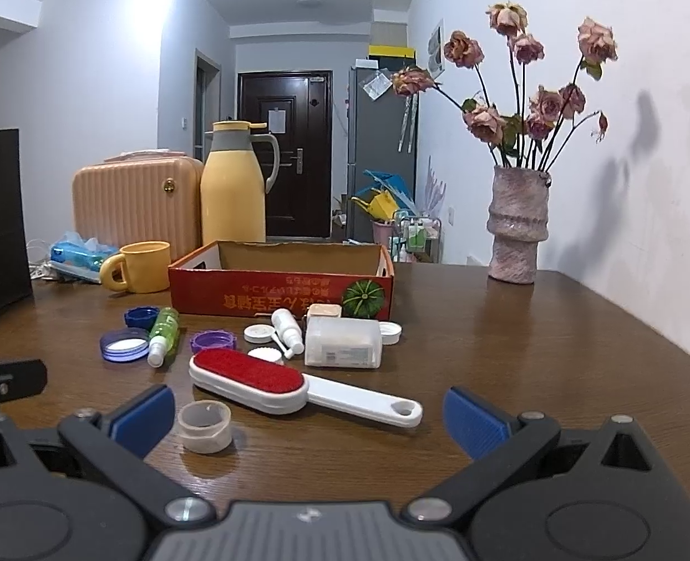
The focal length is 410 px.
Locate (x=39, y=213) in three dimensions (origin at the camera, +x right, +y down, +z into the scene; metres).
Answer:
(-2.615, -0.608, 2.820)

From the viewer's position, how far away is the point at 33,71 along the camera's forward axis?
2.483 metres

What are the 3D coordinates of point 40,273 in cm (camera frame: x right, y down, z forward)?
(-66.0, -1.9, 72.3)

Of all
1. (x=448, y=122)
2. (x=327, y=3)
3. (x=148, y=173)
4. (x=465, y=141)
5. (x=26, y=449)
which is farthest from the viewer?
(x=327, y=3)

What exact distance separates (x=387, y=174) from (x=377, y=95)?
0.698 m

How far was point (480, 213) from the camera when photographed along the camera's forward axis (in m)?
1.688

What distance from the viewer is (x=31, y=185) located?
2749 mm

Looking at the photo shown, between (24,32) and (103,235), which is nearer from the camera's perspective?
(103,235)

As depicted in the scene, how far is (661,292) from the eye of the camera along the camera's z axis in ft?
1.881

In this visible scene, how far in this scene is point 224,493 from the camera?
0.256 m

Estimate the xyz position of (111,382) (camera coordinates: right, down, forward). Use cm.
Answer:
(-25.0, 10.9, 38.4)

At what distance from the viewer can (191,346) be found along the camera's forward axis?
1.467 ft

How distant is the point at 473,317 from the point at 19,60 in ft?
13.573

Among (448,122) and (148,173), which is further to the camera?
(448,122)

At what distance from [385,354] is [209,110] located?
4328mm

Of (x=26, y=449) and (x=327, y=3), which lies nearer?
(x=26, y=449)

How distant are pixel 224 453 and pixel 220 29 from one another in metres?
4.812

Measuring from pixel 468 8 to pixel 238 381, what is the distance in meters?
2.008

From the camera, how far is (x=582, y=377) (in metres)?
0.434

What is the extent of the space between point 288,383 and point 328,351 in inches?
3.37

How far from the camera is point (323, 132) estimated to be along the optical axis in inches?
187.35

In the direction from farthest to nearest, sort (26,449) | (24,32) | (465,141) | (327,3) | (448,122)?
(327,3)
(24,32)
(448,122)
(465,141)
(26,449)

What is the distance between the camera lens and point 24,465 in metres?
0.052
